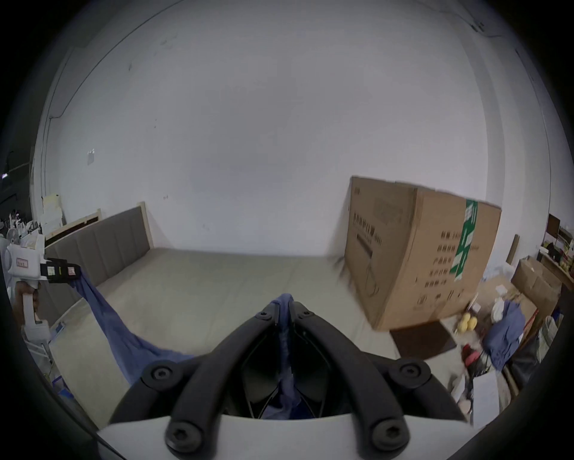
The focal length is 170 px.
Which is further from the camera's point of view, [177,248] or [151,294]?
[177,248]

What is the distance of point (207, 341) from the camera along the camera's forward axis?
1.464 feet

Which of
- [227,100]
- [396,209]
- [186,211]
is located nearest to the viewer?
[396,209]

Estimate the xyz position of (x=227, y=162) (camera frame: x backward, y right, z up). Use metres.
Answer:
(-0.918, -0.355, 0.402)

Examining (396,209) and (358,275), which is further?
(358,275)

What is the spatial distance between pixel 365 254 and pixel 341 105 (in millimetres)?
815

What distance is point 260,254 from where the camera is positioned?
106.8 cm

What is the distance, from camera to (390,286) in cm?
44.3

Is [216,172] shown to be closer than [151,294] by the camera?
No

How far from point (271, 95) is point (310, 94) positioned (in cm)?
22.5

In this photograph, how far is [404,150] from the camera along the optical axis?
0.81 meters

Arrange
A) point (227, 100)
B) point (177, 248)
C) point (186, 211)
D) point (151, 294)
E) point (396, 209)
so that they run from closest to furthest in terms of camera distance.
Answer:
point (396, 209), point (151, 294), point (227, 100), point (186, 211), point (177, 248)

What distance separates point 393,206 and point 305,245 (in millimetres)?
660

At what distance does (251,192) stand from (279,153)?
11.04 inches

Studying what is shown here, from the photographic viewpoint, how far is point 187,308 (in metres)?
0.58

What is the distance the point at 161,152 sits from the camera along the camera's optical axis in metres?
0.90

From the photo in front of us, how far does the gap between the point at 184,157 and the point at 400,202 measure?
1182 mm

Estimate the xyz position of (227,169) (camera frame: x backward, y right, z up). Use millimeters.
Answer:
(-934, -359, 360)

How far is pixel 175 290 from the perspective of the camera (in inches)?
26.48

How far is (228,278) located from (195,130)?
36.35 inches

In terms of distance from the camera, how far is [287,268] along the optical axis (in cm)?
91.6

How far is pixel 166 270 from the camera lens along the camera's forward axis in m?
0.83

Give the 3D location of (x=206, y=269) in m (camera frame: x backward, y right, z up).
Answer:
(-0.875, -0.455, -0.223)
